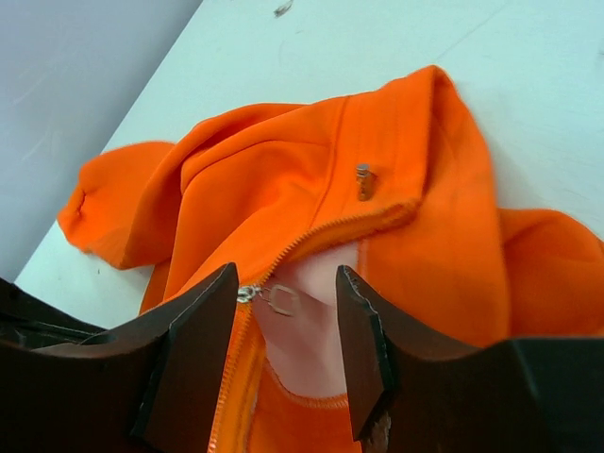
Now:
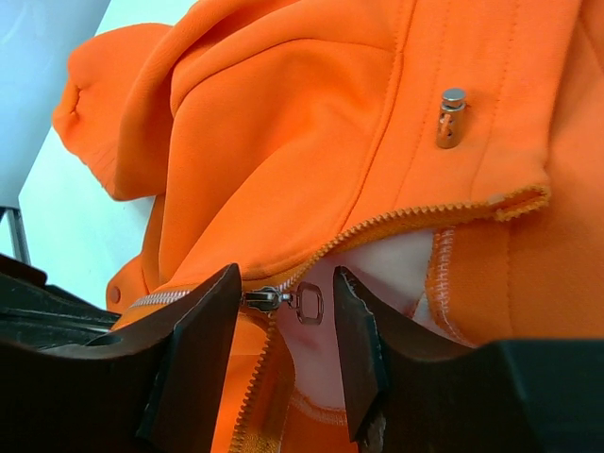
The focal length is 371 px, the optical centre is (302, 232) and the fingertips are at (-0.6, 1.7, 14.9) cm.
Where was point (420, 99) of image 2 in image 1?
[347, 174]
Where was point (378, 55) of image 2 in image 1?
[320, 149]
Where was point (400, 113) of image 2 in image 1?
[335, 183]
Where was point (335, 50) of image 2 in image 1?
[293, 147]
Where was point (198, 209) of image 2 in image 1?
[197, 258]
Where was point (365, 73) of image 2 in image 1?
[313, 160]
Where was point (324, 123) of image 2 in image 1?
[287, 192]
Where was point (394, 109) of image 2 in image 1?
[332, 180]
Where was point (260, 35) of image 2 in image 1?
[244, 138]
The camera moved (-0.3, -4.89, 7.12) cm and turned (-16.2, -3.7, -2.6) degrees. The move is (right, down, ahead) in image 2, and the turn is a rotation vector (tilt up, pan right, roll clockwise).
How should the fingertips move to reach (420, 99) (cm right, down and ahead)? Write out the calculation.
In image 1: (347, 174)
Lens distortion: small
With the camera's turn undone = (347, 174) rotated by (16.2, 3.7, 2.6) degrees = (382, 60)
Shift in y = 60 - 99 = -39 px
Pixels from centre = 60 - 232 = -172 px
Depth = (focal length * move down - pixels from centre * move ahead) / shift = (371 * (-4.89) - (-172) * 7.12) / (-39) = (-1814.19 - (-1224.64)) / (-39) = -589.55 / (-39) = 15.1 cm
Right of the camera = (x - centre x) * depth / focal length = (420 - 302) * 15.1 / 371 = 4.8 cm
Down from the camera = (y - centre y) * depth / focal length = (99 - 232) * 15.1 / 371 = -5.4 cm
From the fingertips = (right, down, depth) - fingertips = (4.8, -5.4, 15.1) - (-0.6, 1.7, 14.9) = (5.4, -7.1, 0.2) cm
Between the fingers? no
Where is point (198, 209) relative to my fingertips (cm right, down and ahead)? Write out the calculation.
In image 1: (197, 258)
Lens distortion: small
With the camera's turn undone = (197, 258) rotated by (16.2, 3.7, 2.6) degrees = (222, 148)
Shift in y = 148 - 209 = -61 px
Pixels from centre = 148 - 232 = -84 px
Depth = (focal length * move down - pixels from centre * move ahead) / shift = (371 * (-4.89) - (-84) * 7.12) / (-61) = (-1814.19 - (-598.08)) / (-61) = -1216.11 / (-61) = 19.9 cm
Right of the camera = (x - centre x) * depth / focal length = (198 - 302) * 19.9 / 371 = -5.6 cm
Down from the camera = (y - centre y) * depth / focal length = (209 - 232) * 19.9 / 371 = -1.2 cm
From the fingertips = (right, down, depth) - fingertips = (-5.6, -1.2, 19.9) - (-0.6, 1.7, 14.9) = (-5.0, -2.9, 5.0) cm
Between the fingers? no
